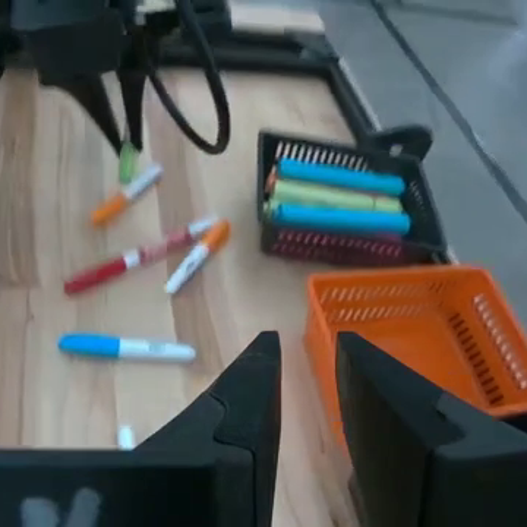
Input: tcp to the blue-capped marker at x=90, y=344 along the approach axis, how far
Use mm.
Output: approximately 173 millimeters
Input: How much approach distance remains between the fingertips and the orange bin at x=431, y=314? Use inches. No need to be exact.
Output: approximately 10 inches
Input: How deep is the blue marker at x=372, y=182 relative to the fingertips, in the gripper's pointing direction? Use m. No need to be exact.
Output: approximately 0.34 meters
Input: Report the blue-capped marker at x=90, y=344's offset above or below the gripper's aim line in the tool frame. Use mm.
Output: 100 millimeters down
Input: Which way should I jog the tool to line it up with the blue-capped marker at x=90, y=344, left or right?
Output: left
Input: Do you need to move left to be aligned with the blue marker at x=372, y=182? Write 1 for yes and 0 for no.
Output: 0
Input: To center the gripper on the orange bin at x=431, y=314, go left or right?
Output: right
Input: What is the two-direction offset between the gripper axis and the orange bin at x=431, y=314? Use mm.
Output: 128 millimeters right and 118 millimeters down
